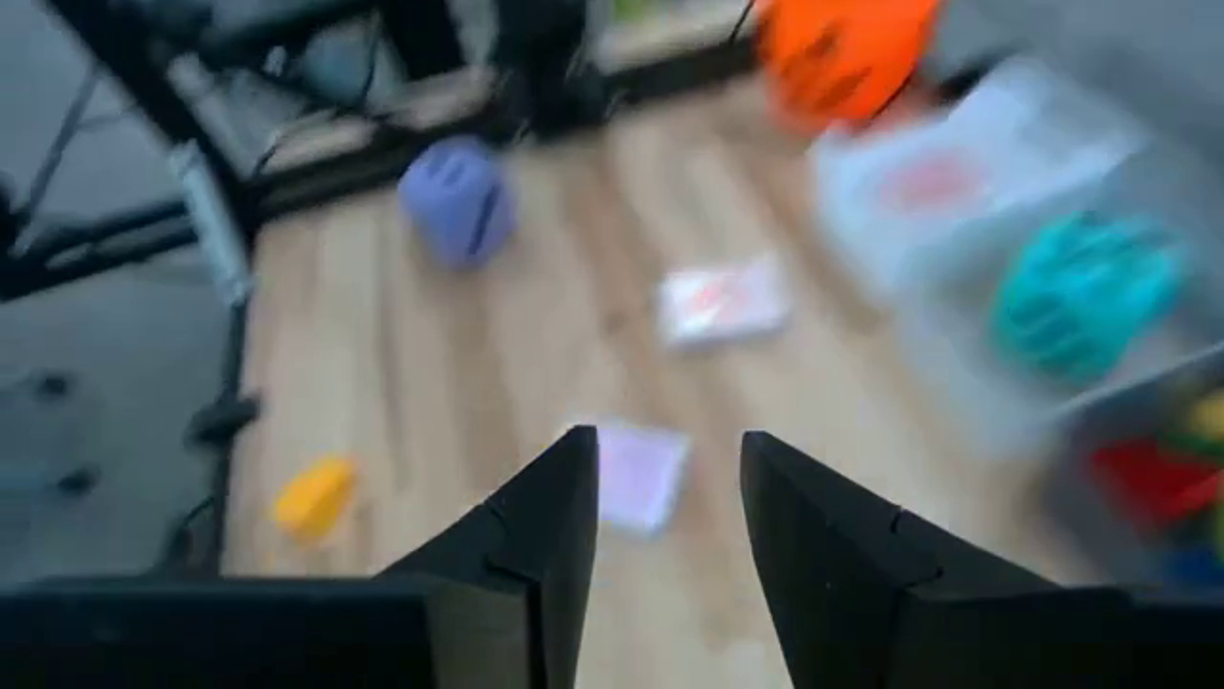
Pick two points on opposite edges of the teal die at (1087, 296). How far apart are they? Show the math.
True size: about 8.3 cm
Opposite edges: (1031, 244), (1133, 339)
Size in pixels = sqrt((1133 - 1031)^2 + (339 - 244)^2) = 139 px
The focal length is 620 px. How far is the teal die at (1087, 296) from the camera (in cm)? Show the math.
Depth = focal length * true size / size in pixels = 620 * 8.3 / 139 = 37.0 cm
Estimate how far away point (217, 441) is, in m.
0.519
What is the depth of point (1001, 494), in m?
0.402
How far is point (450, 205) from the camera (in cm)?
54.7
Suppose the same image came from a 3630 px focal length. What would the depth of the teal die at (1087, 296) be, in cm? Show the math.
Depth = focal length * true size / size in pixels = 3630 * 8.3 / 139 = 216.8 cm
